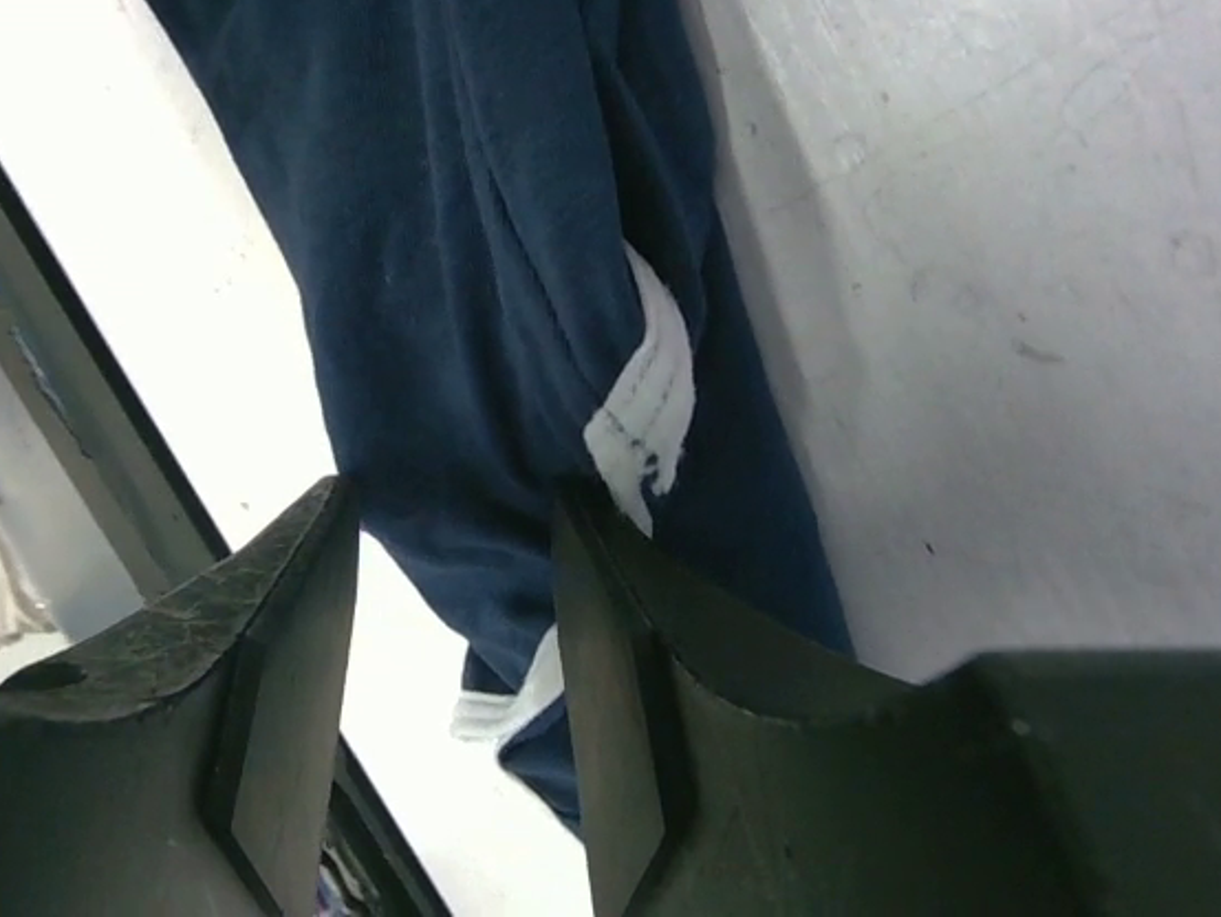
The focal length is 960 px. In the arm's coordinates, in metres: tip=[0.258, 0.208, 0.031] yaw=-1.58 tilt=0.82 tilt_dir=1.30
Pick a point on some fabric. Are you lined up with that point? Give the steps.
Fabric: pixel (417, 12)
Going straight down, the gripper lands at: (451, 504)
Error right in the image ≈ -0.011 m
Error up in the image ≈ 0.071 m
Image right, in the arm's axes = (cos(yaw), sin(yaw)) = (cos(-1.58), sin(-1.58)) = (-0.009, -1.000)
Image up, in the arm's axes = (-sin(yaw), cos(yaw)) = (1.000, -0.009)
Move = error right × image right + error up × image up = -0.011 × (-0.009, -1.000) + 0.071 × (1.000, -0.009) = (0.071, 0.010) m
Target = tip + move = (0.258, 0.208) + (0.071, 0.010) = (0.329, 0.218) m
Distance to move = √(0.071² + 0.010²) = 0.072 m
Lined up (within 0.02 m)? 0.072 ≥ 0.02, so no
